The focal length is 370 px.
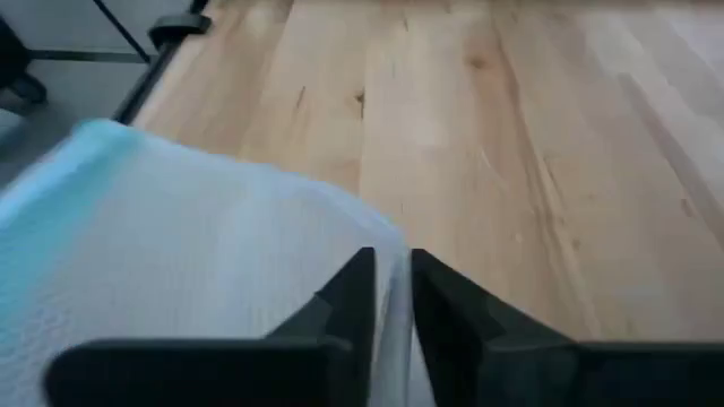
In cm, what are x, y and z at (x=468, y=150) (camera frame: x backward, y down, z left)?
(-26.7, -3.8, -7.9)

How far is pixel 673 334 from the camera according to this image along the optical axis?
187mm

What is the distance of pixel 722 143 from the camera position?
0.885 ft

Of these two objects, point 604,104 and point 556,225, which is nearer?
point 556,225

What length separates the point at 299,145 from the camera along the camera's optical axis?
27.1 cm

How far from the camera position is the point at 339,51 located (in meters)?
0.34

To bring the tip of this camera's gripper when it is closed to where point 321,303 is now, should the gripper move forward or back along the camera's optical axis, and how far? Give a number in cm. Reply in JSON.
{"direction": "back", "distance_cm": 3.9}

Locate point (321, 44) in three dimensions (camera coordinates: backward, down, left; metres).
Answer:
(-0.352, -0.152, 0.037)

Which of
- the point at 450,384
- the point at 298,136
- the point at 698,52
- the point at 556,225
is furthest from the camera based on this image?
the point at 698,52

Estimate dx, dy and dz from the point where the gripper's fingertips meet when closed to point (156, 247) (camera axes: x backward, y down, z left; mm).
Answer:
(-81, 4, 116)

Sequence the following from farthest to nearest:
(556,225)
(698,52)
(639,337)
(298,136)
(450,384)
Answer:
(698,52)
(298,136)
(556,225)
(639,337)
(450,384)

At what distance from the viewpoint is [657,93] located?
30.5 cm

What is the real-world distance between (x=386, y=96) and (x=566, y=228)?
0.17 metres

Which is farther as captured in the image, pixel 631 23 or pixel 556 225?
pixel 631 23

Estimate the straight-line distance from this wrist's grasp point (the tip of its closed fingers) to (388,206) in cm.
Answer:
12.9

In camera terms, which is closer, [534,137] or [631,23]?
[534,137]

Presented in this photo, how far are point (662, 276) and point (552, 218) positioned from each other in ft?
0.21

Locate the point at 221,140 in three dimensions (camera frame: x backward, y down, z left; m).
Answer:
(-0.275, -0.047, 0.104)

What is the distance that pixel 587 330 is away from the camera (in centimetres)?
18.9

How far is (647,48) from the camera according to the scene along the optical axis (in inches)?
13.58

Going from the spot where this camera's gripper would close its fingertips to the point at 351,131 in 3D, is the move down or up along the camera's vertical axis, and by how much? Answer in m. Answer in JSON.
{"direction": "up", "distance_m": 0.073}

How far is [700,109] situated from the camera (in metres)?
0.29

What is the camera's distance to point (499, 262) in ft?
0.70

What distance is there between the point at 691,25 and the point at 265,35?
1.405ft

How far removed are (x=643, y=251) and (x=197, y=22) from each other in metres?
0.42

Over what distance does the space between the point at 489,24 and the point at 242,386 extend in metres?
0.42

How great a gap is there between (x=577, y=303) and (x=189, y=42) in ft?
1.28
